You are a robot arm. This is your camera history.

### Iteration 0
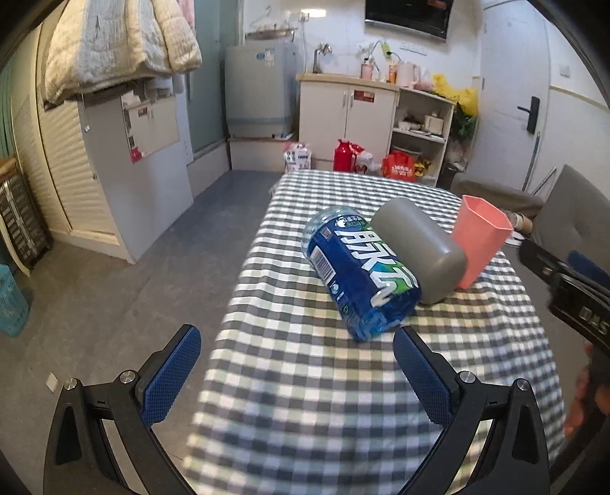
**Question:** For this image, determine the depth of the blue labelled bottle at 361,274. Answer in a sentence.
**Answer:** The blue labelled bottle at 361,274 sits about 0.161 m away.


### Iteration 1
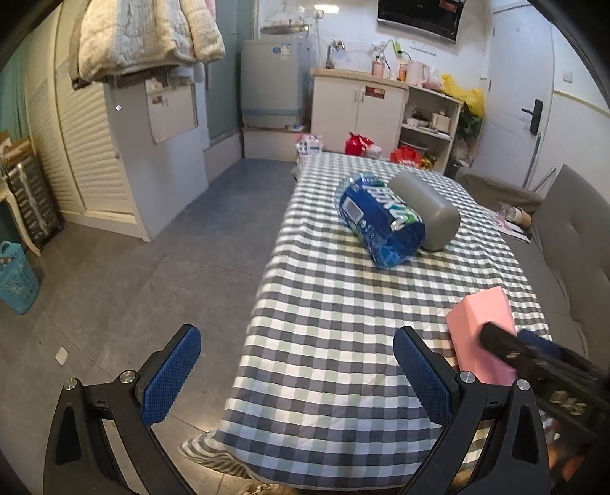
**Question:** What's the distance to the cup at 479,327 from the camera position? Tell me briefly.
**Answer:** Approximately 0.136 m.

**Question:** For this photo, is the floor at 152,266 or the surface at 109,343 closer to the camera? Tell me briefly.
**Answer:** the surface at 109,343

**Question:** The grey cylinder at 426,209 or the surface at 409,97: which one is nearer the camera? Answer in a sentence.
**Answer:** I'd say the grey cylinder at 426,209.

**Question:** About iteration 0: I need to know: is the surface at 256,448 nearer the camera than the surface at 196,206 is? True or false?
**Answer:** true


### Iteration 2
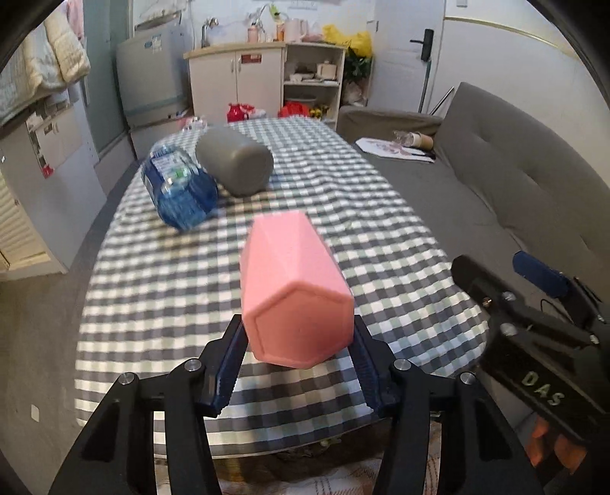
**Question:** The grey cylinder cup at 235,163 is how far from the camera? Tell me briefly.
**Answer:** Around 0.236 m.

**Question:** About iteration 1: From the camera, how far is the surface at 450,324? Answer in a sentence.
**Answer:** That's 0.176 m.

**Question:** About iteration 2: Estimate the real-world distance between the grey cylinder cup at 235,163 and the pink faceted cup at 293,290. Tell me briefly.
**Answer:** About 0.199 m.

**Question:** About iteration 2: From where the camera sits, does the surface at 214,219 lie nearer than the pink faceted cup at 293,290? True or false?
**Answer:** false

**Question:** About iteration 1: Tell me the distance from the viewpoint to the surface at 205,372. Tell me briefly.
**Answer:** Around 0.628 m.

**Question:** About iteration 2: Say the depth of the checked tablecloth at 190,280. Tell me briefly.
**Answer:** 0.197 m or so.

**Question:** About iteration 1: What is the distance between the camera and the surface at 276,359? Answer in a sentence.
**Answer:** Its depth is about 0.174 m.

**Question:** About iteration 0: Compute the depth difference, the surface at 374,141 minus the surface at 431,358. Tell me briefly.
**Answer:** by 1.481 m

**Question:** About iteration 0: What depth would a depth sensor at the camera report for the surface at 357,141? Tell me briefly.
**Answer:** 1.594 m from the camera.

